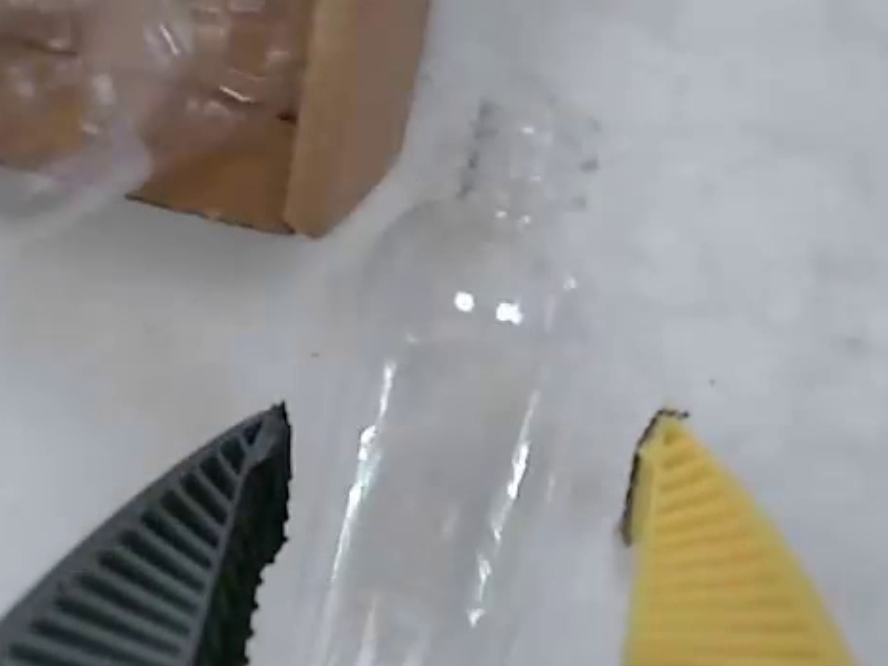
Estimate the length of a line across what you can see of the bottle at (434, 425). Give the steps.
True size: about 4.6 cm
Endpoints: (336, 412), (543, 440)
Apparent size = sqrt((543 - 336)^2 + (440 - 412)^2) = 209 px
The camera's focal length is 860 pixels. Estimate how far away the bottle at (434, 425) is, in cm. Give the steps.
Depth = focal length * true size / apparent size = 860 * 4.6 / 209 = 18.9 cm
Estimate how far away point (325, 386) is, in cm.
21.1
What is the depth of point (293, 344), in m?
0.209
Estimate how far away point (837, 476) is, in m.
0.161
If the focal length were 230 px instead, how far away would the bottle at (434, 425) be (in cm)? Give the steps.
Depth = focal length * true size / apparent size = 230 * 4.6 / 209 = 5.1 cm
